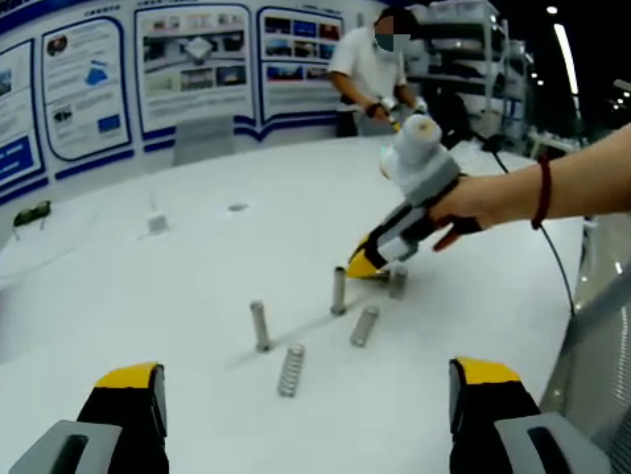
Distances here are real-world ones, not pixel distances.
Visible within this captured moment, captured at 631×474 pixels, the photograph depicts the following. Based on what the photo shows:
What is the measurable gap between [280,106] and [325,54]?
0.748 meters

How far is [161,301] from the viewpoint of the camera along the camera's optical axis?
313 millimetres

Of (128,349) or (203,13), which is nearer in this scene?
(128,349)

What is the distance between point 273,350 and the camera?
257 mm

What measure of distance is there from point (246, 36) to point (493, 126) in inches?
85.06

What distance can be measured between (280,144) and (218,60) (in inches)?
39.00

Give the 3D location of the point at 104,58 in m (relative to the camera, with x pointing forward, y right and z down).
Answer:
(1.268, -1.496, -1.290)

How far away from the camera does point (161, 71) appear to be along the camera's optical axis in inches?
62.89

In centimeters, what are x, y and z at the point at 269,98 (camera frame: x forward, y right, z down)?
(224.6, -39.3, -123.1)

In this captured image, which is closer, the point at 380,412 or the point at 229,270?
the point at 380,412

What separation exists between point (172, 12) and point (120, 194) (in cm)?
177.6

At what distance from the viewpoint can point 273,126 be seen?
2395 mm

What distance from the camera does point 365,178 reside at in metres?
0.749

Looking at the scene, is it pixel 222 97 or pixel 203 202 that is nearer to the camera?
pixel 203 202

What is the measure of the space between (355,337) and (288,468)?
14.5cm

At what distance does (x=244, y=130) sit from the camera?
7.370 feet

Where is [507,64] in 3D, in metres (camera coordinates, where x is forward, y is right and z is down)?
(2.153, 2.213, -1.936)

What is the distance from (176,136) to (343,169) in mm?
1387

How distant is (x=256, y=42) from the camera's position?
1929mm

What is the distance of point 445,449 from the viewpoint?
6.05 inches

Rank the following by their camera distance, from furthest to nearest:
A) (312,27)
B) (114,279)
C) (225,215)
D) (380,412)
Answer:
1. (312,27)
2. (225,215)
3. (114,279)
4. (380,412)

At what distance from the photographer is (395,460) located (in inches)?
6.04

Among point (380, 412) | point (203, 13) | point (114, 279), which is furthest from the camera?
point (203, 13)
